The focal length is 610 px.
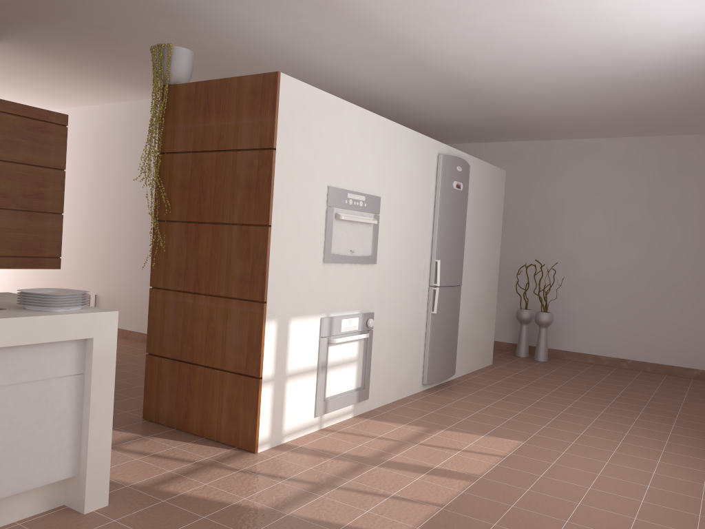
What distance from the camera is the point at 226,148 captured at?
3.34 m

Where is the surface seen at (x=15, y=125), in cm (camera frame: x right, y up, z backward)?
(-243, 100, -440)

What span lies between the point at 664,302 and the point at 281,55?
4672mm

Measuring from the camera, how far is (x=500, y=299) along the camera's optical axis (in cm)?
735

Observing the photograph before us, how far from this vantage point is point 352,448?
3392mm

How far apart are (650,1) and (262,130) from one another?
2135 mm

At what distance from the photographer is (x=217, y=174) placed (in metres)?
3.38

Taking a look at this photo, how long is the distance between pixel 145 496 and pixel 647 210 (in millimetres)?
5820

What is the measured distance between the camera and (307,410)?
358 centimetres

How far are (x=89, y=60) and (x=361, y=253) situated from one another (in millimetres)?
2893

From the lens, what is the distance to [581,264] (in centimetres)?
686

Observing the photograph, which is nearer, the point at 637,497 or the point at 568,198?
the point at 637,497

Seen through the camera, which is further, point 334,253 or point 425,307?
point 425,307

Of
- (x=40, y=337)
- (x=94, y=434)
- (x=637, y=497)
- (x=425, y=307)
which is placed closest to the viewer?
(x=40, y=337)

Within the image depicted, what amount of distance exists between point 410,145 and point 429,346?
62.7 inches

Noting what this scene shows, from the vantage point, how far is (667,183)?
6.41 m

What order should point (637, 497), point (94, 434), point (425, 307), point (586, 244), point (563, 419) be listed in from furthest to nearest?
1. point (586, 244)
2. point (425, 307)
3. point (563, 419)
4. point (637, 497)
5. point (94, 434)

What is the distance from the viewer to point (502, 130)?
6692 millimetres

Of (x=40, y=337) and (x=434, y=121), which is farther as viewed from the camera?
(x=434, y=121)

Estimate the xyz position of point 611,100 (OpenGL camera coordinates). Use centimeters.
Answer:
(219, 139, -517)

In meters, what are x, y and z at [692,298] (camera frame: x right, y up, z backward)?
(3.49, -0.35, -6.27)

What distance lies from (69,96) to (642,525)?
6.31m

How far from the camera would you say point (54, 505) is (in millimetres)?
2437
